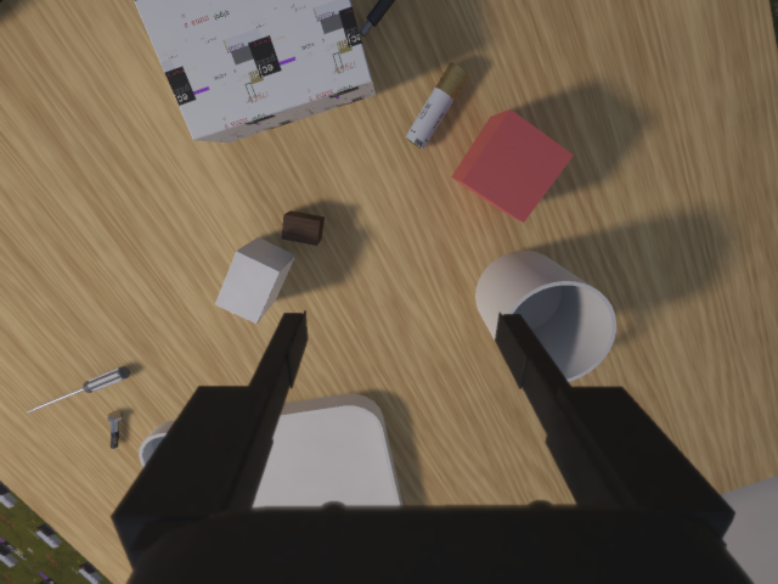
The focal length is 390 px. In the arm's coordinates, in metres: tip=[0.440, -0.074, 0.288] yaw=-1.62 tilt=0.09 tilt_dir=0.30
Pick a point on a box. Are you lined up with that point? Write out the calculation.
Box: pixel (257, 61)
Where the gripper would land: (396, 230)
Error right in the picture ~ -0.097 m
Error up in the picture ~ 0.123 m
Picture right, in the arm's axes = (cos(yaw), sin(yaw)) = (cos(-1.62), sin(-1.62)) = (-0.049, -0.999)
Picture up, in the arm's axes = (-sin(yaw), cos(yaw)) = (0.999, -0.049)
Move = error right * picture right + error up * picture up = -0.097 * (-0.049, -0.999) + 0.123 * (0.999, -0.049) = (0.128, 0.091) m
Goal = tip + move = (0.440, -0.074) + (0.128, 0.091) = (0.568, 0.017) m
Length of the move = sqrt(0.128**2 + 0.091**2) = 0.157 m
Lined up (within 0.02 m)? 0.157 >= 0.02, so no
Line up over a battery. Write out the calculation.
Battery: pixel (437, 105)
Where the gripper would land: (396, 230)
Error right in the picture ~ 0.029 m
Error up in the picture ~ 0.105 m
Picture right, in the arm's axes = (cos(yaw), sin(yaw)) = (cos(-1.62), sin(-1.62)) = (-0.049, -0.999)
Picture up, in the arm's axes = (-sin(yaw), cos(yaw)) = (0.999, -0.049)
Move = error right * picture right + error up * picture up = 0.029 * (-0.049, -0.999) + 0.105 * (0.999, -0.049) = (0.103, -0.034) m
Goal = tip + move = (0.440, -0.074) + (0.103, -0.034) = (0.543, -0.108) m
Length of the move = sqrt(0.103**2 + (-0.034)**2) = 0.108 m
Lined up already (within 0.02 m)? 0.108 >= 0.02, so no
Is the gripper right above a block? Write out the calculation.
Block: pixel (303, 228)
Where the gripper would land: (396, 230)
Error right in the picture ~ -0.082 m
Error up in the picture ~ 0.005 m
Picture right, in the arm's axes = (cos(yaw), sin(yaw)) = (cos(-1.62), sin(-1.62)) = (-0.049, -0.999)
Picture up, in the arm's axes = (-sin(yaw), cos(yaw)) = (0.999, -0.049)
Move = error right * picture right + error up * picture up = -0.082 * (-0.049, -0.999) + 0.005 * (0.999, -0.049) = (0.009, 0.082) m
Goal = tip + move = (0.440, -0.074) + (0.009, 0.082) = (0.449, 0.008) m
Length of the move = sqrt(0.009**2 + 0.082**2) = 0.082 m
Lined up (within 0.02 m)? 0.082 >= 0.02, so no
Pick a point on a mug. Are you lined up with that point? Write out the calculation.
Mug: pixel (551, 310)
Where the gripper would land: (396, 230)
Error right in the picture ~ 0.154 m
Error up in the picture ~ -0.076 m
Picture right, in the arm's axes = (cos(yaw), sin(yaw)) = (cos(-1.62), sin(-1.62)) = (-0.049, -0.999)
Picture up, in the arm's axes = (-sin(yaw), cos(yaw)) = (0.999, -0.049)
Move = error right * picture right + error up * picture up = 0.154 * (-0.049, -0.999) + (-0.076) * (0.999, -0.049) = (-0.083, -0.150) m
Goal = tip + move = (0.440, -0.074) + (-0.083, -0.150) = (0.357, -0.224) m
Length of the move = sqrt((-0.083)**2 + (-0.150)**2) = 0.171 m
Lined up (within 0.02 m)? 0.171 >= 0.02, so no
